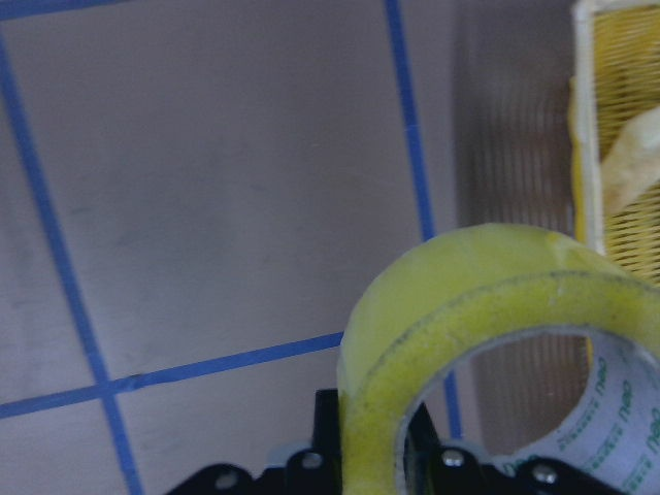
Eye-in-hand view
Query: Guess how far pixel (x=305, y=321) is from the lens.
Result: 13.0 in or so.
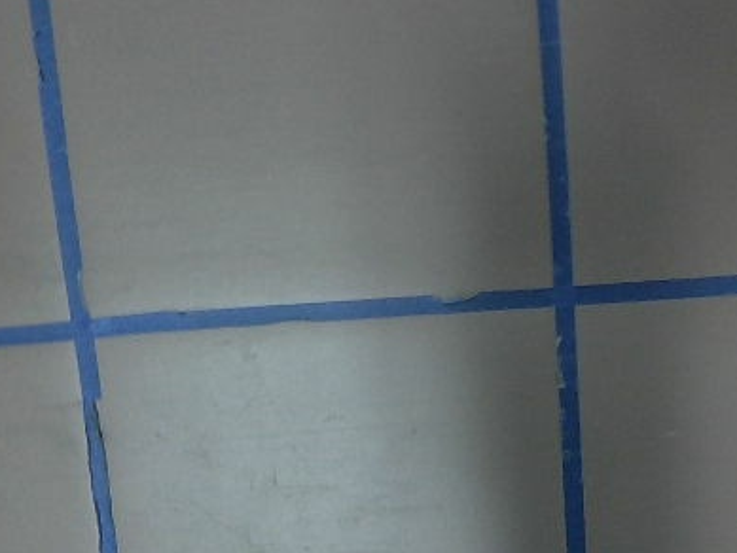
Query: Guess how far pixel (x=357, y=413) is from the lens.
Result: 17.8 in or so.
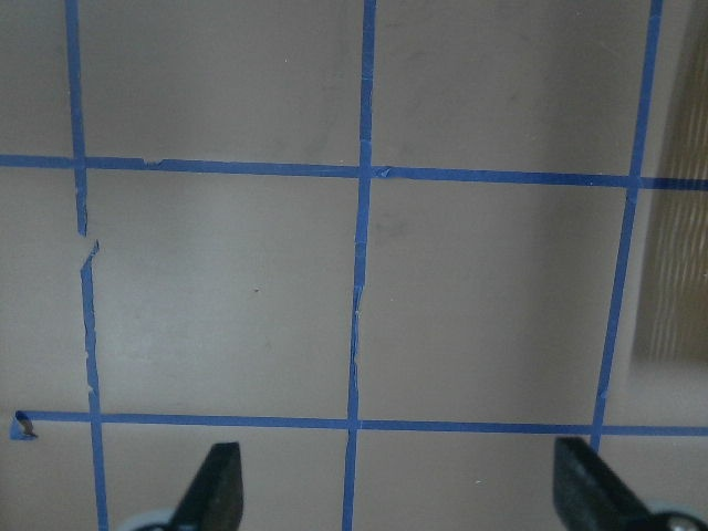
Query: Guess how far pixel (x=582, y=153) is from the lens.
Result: 17.4 in or so.
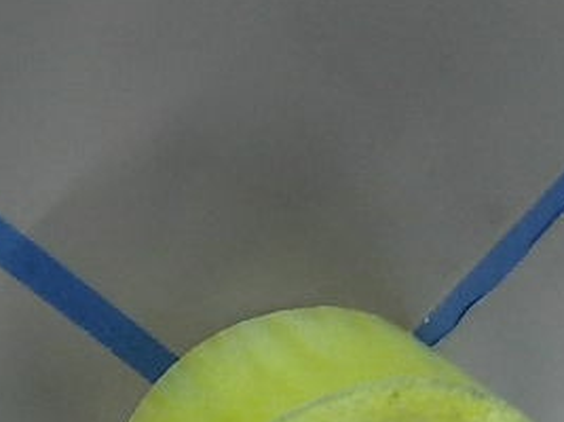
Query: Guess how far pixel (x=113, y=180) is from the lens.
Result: 10.0 in or so.
